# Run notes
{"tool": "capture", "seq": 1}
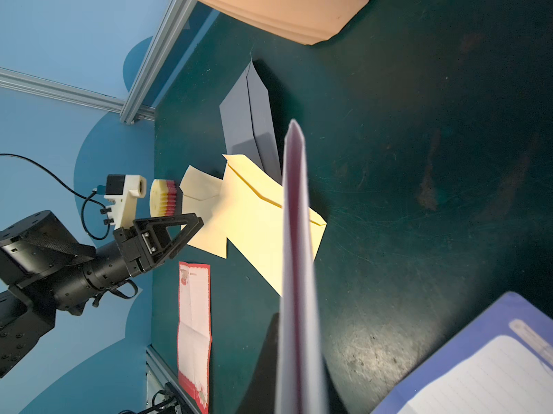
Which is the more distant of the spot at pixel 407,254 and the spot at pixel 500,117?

The spot at pixel 407,254.

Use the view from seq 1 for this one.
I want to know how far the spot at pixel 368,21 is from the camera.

216 mm.

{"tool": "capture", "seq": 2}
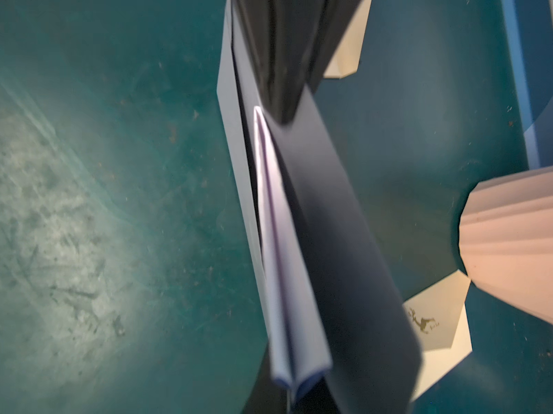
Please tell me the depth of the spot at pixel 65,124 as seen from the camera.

162 mm.

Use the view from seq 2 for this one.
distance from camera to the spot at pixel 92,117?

167 mm.

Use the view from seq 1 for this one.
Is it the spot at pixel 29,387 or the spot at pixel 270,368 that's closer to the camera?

The spot at pixel 270,368.

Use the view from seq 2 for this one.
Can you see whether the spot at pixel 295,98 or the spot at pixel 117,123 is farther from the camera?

The spot at pixel 117,123.

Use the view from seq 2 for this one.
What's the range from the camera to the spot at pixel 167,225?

189 mm.

